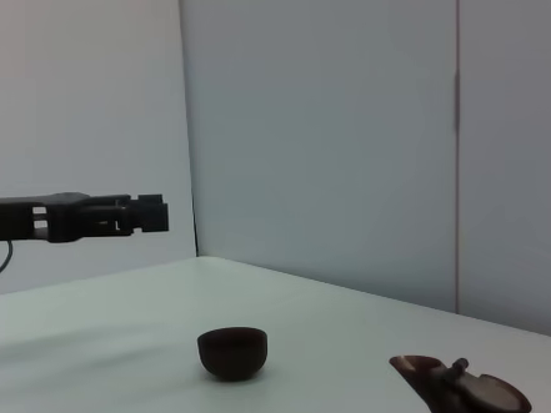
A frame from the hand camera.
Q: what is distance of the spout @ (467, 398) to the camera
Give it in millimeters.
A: roughly 275 millimeters
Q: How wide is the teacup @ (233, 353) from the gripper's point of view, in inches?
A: roughly 1.9 inches
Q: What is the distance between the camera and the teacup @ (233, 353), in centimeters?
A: roughly 52.7 centimeters
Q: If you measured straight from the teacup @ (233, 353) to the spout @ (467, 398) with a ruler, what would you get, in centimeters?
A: roughly 26.2 centimeters
